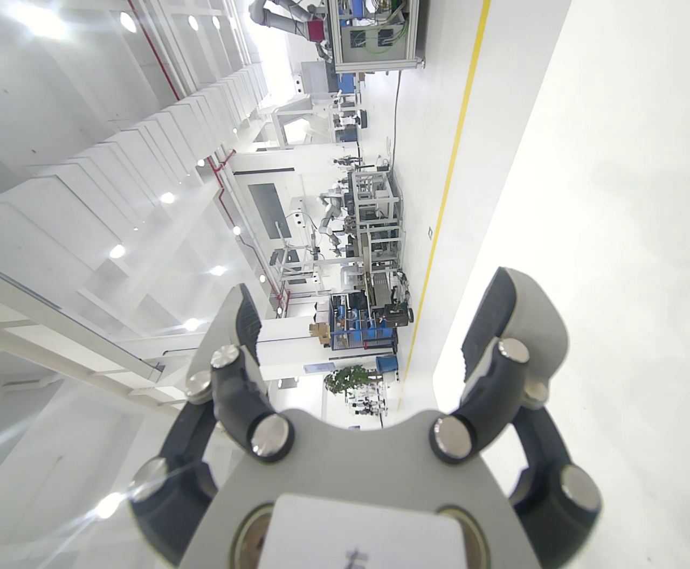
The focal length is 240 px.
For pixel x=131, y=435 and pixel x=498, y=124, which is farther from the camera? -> pixel x=131, y=435
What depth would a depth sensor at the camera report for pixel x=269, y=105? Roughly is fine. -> 6.5 m
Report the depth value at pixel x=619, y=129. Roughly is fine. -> 0.2 m
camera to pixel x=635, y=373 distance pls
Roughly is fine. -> 0.2 m
